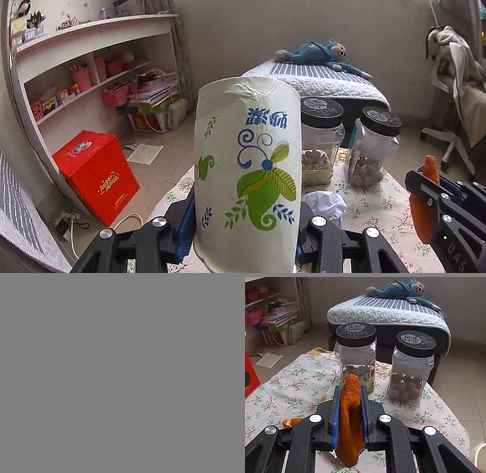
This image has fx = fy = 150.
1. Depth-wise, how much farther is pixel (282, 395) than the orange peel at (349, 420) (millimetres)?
272mm behind.
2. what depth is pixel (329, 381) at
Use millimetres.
I'd estimate 420mm.
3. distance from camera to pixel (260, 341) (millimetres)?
It's about 1166mm away.
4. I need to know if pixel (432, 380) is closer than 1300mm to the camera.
Yes
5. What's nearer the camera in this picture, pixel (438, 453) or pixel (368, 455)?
Pixel (438, 453) is nearer.
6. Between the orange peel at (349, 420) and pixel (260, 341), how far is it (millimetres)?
Around 1526mm.
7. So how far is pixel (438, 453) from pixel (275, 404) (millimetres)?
Roughly 403mm in a straight line.
